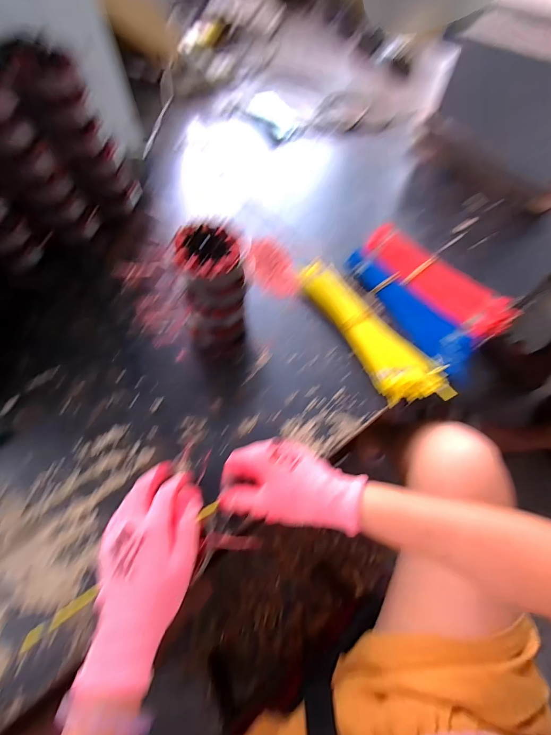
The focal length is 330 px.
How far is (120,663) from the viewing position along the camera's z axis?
0.255m

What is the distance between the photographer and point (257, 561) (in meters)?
0.838

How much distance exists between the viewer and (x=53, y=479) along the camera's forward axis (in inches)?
15.63

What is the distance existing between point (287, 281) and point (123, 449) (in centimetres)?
35.4

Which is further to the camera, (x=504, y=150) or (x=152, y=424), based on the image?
(x=504, y=150)

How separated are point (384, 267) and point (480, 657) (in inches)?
19.93

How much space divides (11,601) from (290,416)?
1.159ft

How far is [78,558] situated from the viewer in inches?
13.97

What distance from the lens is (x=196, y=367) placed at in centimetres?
46.8

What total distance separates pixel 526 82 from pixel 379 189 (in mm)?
267

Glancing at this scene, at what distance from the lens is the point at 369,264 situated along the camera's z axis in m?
0.543

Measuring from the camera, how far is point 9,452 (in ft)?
1.397

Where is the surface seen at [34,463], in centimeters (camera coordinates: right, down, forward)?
(-30.4, 12.1, 41.2)

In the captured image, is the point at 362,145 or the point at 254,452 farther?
the point at 362,145

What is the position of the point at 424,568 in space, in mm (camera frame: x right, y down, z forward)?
(178, 240, 390)

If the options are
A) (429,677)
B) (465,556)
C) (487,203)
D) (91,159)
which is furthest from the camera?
(487,203)

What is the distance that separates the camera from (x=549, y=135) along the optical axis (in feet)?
1.767

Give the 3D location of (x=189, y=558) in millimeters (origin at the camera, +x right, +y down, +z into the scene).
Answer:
(-79, 175, 299)

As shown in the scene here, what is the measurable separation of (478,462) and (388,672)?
0.832 feet

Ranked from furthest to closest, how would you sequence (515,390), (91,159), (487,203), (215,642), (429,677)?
(515,390), (215,642), (487,203), (91,159), (429,677)

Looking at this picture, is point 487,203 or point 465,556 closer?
point 465,556

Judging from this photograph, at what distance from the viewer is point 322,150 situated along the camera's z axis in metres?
0.753

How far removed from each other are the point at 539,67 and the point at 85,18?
687 millimetres
